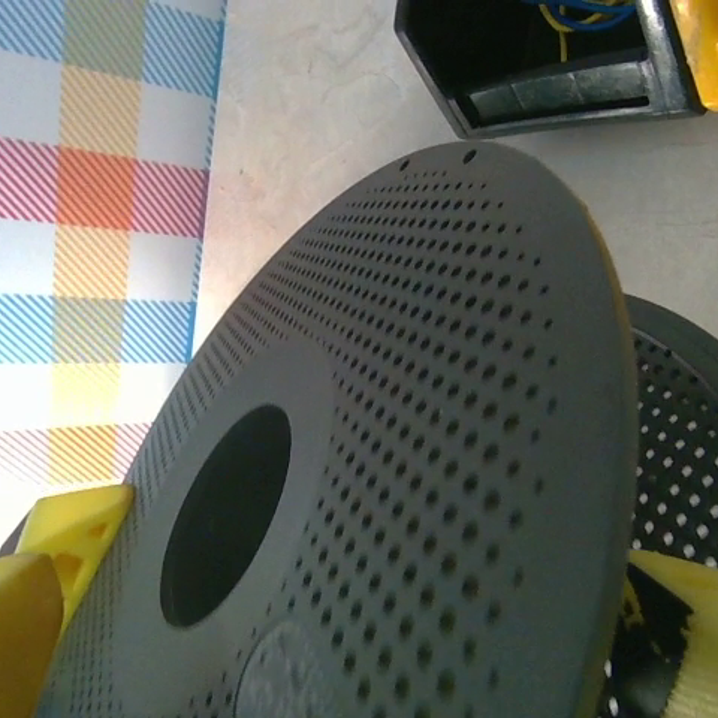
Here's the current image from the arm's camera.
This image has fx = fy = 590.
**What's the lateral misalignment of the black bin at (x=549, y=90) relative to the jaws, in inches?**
right: 3.7 in

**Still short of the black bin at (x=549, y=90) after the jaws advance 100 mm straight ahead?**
yes

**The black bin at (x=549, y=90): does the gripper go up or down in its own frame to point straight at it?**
up

